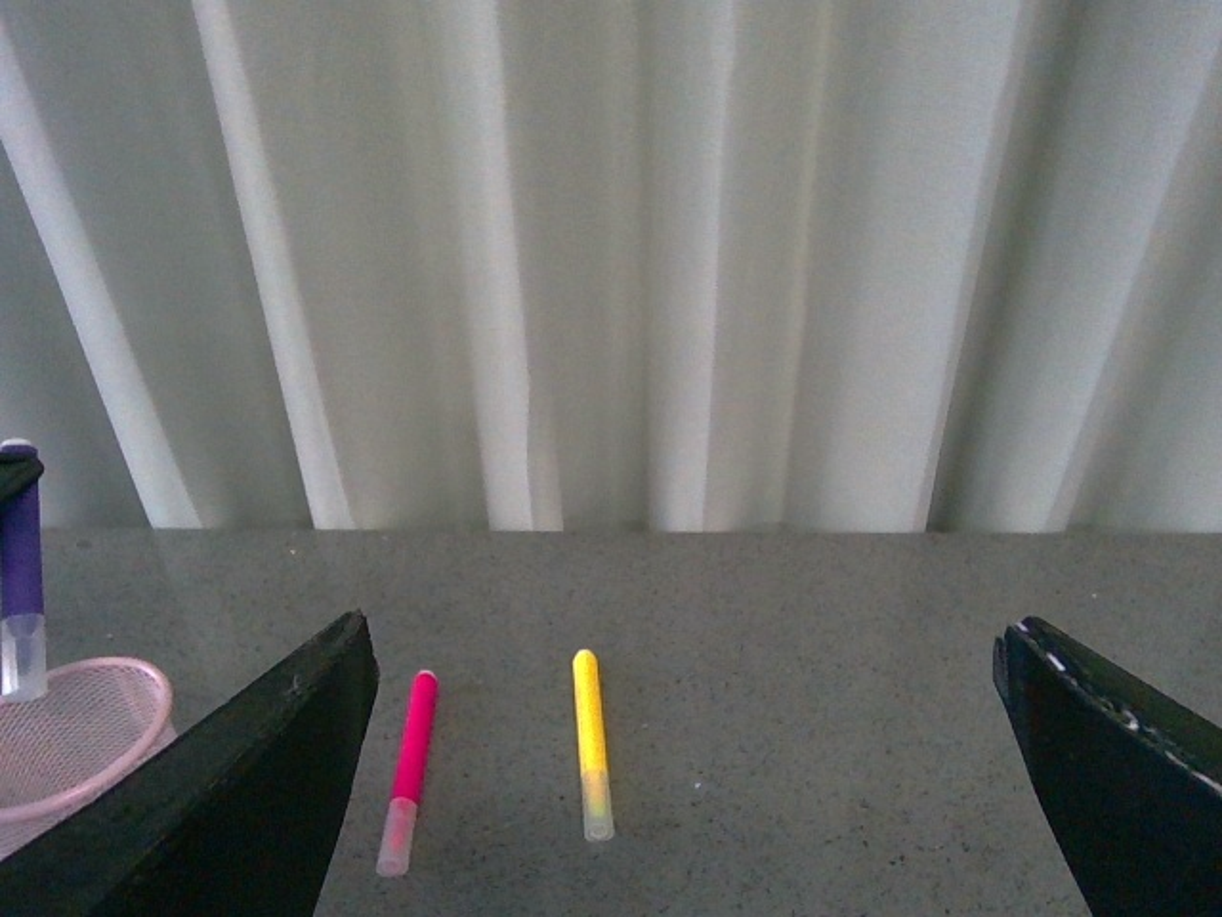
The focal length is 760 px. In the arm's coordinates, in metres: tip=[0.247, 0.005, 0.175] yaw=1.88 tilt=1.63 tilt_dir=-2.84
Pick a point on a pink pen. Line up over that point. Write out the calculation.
Pink pen: pixel (405, 765)
Where the gripper would land: below the image
Gap right in the image ≈ -0.132 m
Gap up in the image ≈ 0.227 m
Image right, in the arm's axes = (cos(yaw), sin(yaw)) = (cos(1.88), sin(1.88)) = (-0.304, 0.953)
Image up, in the arm's axes = (-sin(yaw), cos(yaw)) = (-0.953, -0.304)
Move = gap right × image right + gap up × image up = -0.132 × (-0.304, 0.953) + 0.227 × (-0.953, -0.304) = (-0.176, -0.195) m
Target = tip + move = (0.247, 0.005) + (-0.176, -0.195) = (0.071, -0.190) m
Distance to move = √((-0.176)² + (-0.195)²) = 0.263 m
Lined up before the move (within 0.02 m)? 0.263 ≥ 0.02, so no
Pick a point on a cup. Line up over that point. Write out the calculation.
Cup: pixel (77, 736)
Where the gripper would land: below the image
Gap right in the image ≈ -0.289 m
Gap up in the image ≈ 0.204 m
Image right, in the arm's axes = (cos(yaw), sin(yaw)) = (cos(1.88), sin(1.88)) = (-0.304, 0.953)
Image up, in the arm's axes = (-sin(yaw), cos(yaw)) = (-0.953, -0.304)
Move = gap right × image right + gap up × image up = -0.289 × (-0.304, 0.953) + 0.204 × (-0.953, -0.304) = (-0.107, -0.337) m
Target = tip + move = (0.247, 0.005) + (-0.107, -0.337) = (0.140, -0.332) m
Distance to move = √((-0.107)² + (-0.337)²) = 0.354 m
Lined up before the move (within 0.02 m)? 0.354 ≥ 0.02, so no
